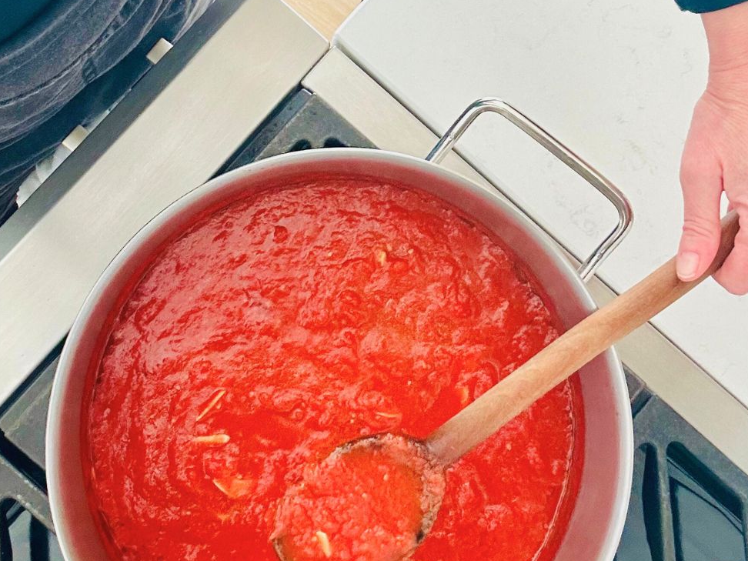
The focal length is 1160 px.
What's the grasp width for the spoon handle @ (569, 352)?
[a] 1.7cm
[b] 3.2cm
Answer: a
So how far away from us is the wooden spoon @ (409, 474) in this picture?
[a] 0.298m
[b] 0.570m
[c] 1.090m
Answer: b
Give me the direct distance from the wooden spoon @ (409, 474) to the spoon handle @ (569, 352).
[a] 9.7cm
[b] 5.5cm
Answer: a
